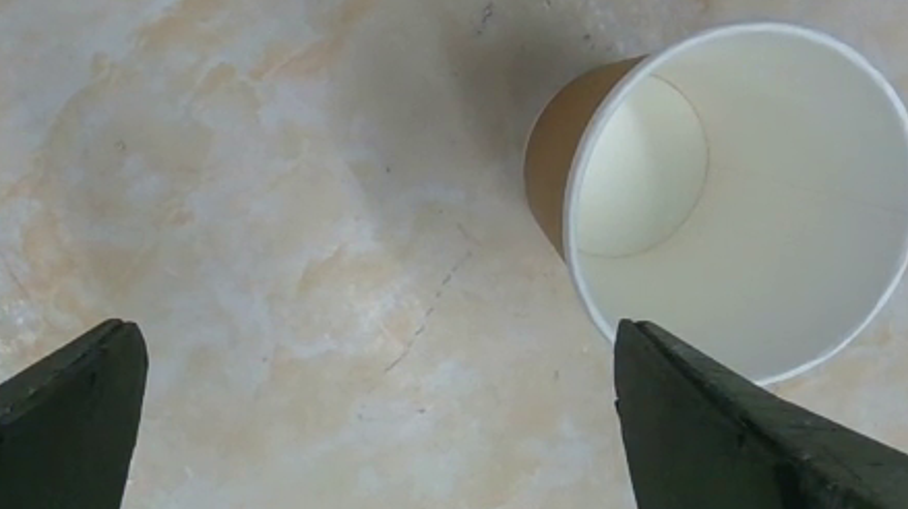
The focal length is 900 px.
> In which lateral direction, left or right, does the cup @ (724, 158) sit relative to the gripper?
right
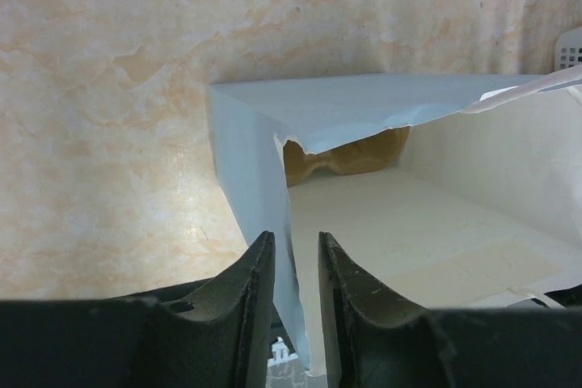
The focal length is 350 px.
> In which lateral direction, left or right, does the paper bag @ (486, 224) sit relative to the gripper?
right
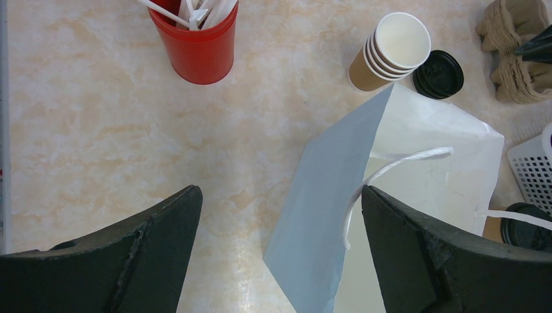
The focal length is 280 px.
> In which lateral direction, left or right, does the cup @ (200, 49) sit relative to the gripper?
left
